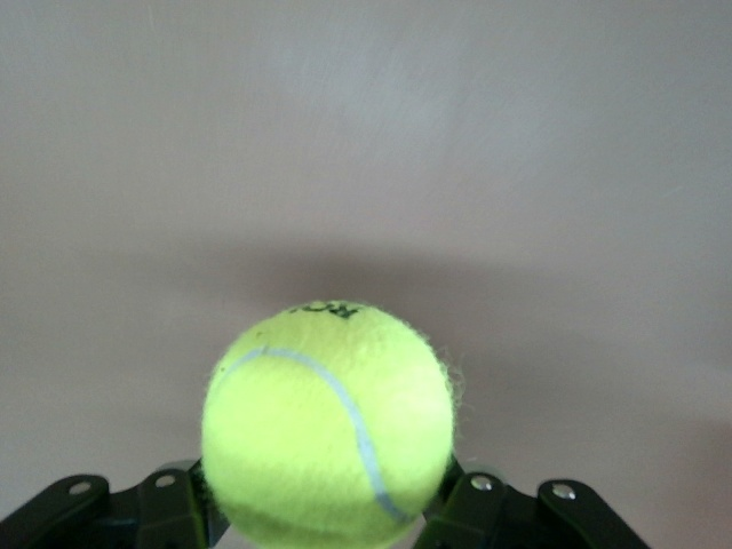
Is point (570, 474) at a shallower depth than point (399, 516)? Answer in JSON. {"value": false}
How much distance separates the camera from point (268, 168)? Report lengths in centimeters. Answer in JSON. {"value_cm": 21.9}
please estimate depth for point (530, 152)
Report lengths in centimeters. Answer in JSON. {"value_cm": 21.2}
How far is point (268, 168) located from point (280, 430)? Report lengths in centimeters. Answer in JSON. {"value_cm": 14.9}
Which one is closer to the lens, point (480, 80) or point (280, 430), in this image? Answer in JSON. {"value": "point (280, 430)"}
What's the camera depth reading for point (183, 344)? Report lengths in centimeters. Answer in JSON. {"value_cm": 24.0}
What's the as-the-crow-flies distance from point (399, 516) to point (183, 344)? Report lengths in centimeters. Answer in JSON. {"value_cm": 17.2}
